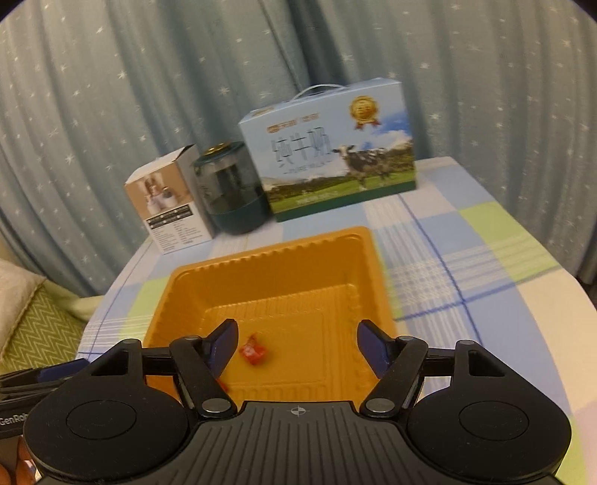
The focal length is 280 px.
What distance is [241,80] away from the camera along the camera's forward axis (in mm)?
501

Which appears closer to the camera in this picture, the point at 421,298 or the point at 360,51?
the point at 421,298

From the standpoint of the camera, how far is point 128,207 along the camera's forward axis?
0.770 m

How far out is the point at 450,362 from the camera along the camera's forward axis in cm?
7.9

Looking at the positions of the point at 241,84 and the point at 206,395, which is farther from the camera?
the point at 241,84

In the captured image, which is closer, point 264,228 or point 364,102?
point 364,102

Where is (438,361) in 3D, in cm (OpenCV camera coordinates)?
(4.7, 3.5, 8.1)

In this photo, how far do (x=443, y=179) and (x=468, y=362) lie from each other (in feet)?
1.652

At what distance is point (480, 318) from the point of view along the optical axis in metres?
0.249

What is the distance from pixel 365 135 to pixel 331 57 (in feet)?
0.855

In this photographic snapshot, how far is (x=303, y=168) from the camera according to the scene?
1.512 ft

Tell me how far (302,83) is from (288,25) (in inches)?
5.50

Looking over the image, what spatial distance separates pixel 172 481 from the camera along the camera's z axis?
3.2cm

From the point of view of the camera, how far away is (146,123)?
595 mm

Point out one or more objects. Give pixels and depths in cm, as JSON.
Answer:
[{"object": "small candy", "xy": [253, 351], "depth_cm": 29.2}]

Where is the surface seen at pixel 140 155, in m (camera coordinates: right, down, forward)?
(-0.441, -0.285, 0.652)

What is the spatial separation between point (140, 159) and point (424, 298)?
2.511 ft

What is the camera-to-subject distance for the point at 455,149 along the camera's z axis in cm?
59.9
